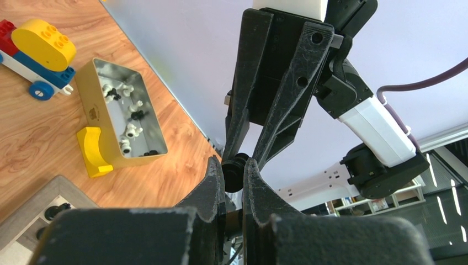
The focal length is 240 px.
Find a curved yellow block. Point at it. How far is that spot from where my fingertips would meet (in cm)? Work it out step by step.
Where the fingertips would meet: pixel (236, 162), depth ≈ 14.9 cm
Curved yellow block: pixel (38, 38), depth ≈ 29.4 cm
Ahead = object depth - fingertip depth = 29.4 - 14.9 = 14.5 cm
Right of the fingertips ≈ -24.8 cm
Down from the fingertips ≈ -13.7 cm
Total distance = sqrt(ahead^2 + right^2 + down^2) = sqrt(14.5^2 + (-24.8)^2 + (-13.7)^2) = 31.8 cm
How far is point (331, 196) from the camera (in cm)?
48.8
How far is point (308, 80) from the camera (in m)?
0.175
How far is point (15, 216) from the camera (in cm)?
25.0
